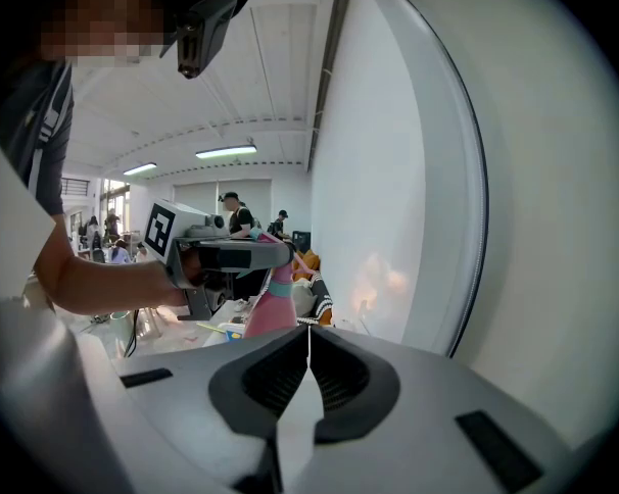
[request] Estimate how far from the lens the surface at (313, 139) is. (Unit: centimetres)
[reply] 231.1 centimetres
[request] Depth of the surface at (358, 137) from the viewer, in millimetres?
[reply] 554 millimetres
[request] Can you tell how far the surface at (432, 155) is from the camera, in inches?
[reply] 8.7 inches
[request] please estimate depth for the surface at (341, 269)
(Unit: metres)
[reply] 0.800 metres
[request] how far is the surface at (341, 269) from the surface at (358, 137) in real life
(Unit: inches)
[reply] 25.0 inches
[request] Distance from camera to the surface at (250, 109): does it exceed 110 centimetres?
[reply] Yep
